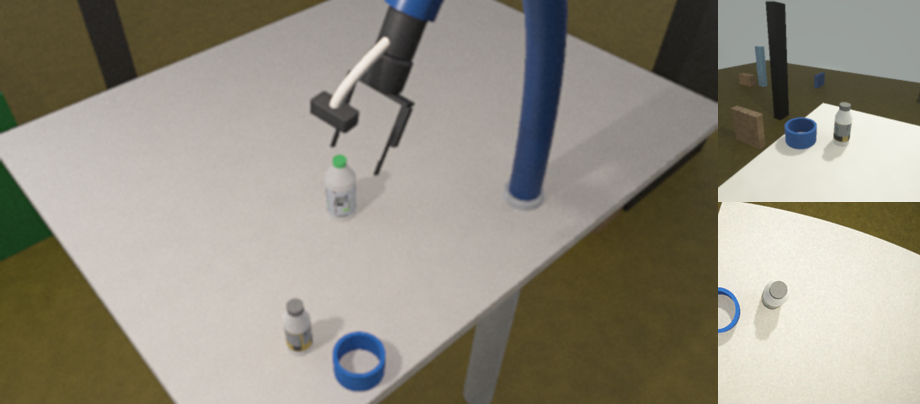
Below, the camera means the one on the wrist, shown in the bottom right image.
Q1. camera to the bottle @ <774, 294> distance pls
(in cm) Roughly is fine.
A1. About 37 centimetres

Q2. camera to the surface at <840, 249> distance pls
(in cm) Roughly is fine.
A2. About 55 centimetres

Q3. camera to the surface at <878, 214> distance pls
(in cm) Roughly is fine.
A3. About 167 centimetres

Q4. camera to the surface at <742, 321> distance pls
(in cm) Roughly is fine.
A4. About 46 centimetres

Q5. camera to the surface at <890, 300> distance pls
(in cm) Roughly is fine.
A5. About 58 centimetres

